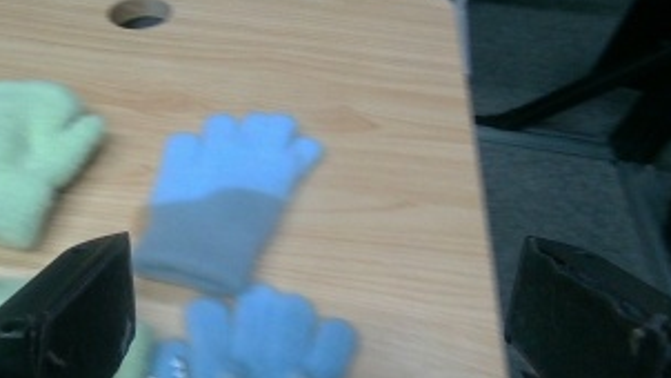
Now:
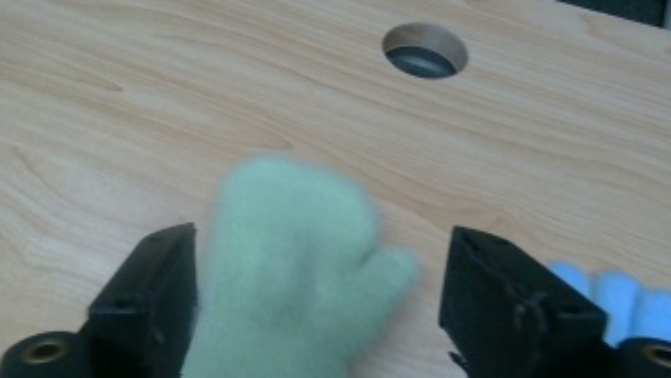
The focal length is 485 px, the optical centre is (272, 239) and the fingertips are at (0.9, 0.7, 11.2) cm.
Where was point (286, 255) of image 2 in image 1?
[8, 132]
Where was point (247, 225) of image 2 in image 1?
out of view
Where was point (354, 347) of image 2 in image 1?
[57, 178]
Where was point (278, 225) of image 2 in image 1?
[0, 114]
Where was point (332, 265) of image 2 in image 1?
[40, 132]
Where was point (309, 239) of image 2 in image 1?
[24, 118]
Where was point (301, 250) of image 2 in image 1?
[16, 125]
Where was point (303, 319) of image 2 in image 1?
[19, 165]
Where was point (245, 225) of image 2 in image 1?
out of view
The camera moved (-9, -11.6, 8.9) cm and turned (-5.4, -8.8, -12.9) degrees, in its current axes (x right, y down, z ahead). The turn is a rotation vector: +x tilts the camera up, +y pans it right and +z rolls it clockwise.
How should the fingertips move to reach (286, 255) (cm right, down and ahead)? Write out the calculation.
In image 1: (8, 132)
Lens distortion: small
Corrected for the turn = (8, 132) rotated by (5.4, 8.8, 12.9) degrees = (125, 45)
Parallax in y = 45 - 255 = -210 px
Pixels from centre = 45 - 239 = -194 px
Depth = (focal length · move down - pixels from centre · move ahead) / parallax = (485 · (-11.6) - (-194) · 8.9) / (-210) = (-5626 - (-1726.6)) / (-210) = -3899.4 / (-210) = 18.6 cm
Right of the camera = (x - centre x) · depth / focal length = (286 - 272) · 18.6 / 485 = 0.5 cm
Down from the camera = (y - centre y) · depth / focal length = (255 - 239) · 18.6 / 485 = 0.6 cm
Offset = (right, down, depth) - fingertips = (0.5, 0.6, 18.6) - (0.9, 0.7, 11.2) = (-0.4, -0.1, 7.4) cm
If I closed now, would that point be between the fingertips? no
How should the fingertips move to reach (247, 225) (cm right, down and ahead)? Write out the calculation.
In image 1: out of view, so can't triangulate
Depth by eye ≈ 19.1 cm
Right of the camera = (x - centre x) · depth / focal length = (247 - 272) · 19.1 / 485 = -1.0 cm
Down from the camera = (y - centre y) · depth / focal length = (225 - 239) · 19.1 / 485 = -0.6 cm
Offset = (right, down, depth) - fingertips = (-1.0, -0.6, 19.1) - (0.9, 0.7, 11.2) = (-1.9, -1.3, 7.9) cm
If I closed now, would that point be between the fingertips? no
